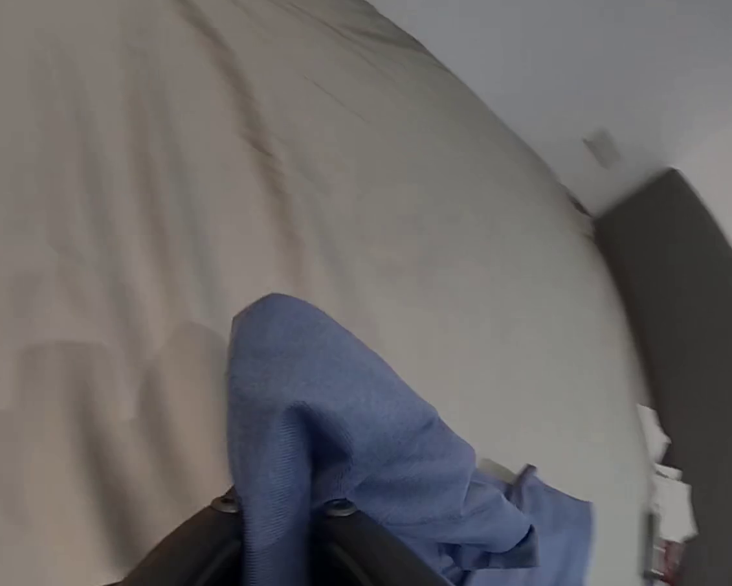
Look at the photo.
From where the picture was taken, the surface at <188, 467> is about 15.9cm away.
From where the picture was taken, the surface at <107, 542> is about 11.4cm away.
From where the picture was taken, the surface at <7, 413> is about 10.9cm away.
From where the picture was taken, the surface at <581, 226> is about 121.4cm away.
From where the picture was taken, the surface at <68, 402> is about 13.3cm away.
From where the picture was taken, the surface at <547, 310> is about 56.4cm away.
